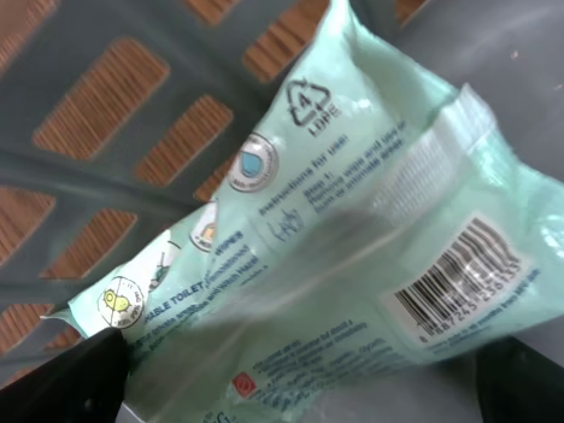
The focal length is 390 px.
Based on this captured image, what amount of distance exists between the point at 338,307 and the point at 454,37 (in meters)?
0.089

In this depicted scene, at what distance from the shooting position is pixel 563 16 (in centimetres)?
10.5

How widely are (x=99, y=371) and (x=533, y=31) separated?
0.461ft

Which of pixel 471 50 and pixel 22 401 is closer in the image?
pixel 22 401

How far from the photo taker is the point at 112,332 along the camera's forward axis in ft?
0.296

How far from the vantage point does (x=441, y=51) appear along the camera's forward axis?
0.382 feet

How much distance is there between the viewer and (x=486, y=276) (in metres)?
0.068

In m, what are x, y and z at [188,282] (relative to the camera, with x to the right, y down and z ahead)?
(-0.021, 0.016, 0.090)

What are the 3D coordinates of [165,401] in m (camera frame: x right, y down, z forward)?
(-0.028, 0.046, 0.095)

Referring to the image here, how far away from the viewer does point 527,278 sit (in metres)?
0.066

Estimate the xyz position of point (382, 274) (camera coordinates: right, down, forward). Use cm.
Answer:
(2.0, 1.3, 7.8)

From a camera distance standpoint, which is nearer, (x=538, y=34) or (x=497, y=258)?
(x=497, y=258)

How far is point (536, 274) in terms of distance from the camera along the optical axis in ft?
0.213

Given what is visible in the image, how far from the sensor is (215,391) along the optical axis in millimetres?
94

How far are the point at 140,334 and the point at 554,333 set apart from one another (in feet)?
0.349

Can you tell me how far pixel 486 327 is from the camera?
0.071m

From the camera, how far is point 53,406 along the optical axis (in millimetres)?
67

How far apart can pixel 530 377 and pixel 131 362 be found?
0.087 metres

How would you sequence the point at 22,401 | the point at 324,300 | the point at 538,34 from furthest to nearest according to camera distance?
the point at 538,34 > the point at 324,300 > the point at 22,401

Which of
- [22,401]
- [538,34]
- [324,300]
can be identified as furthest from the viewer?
[538,34]

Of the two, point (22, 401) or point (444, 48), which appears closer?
point (22, 401)
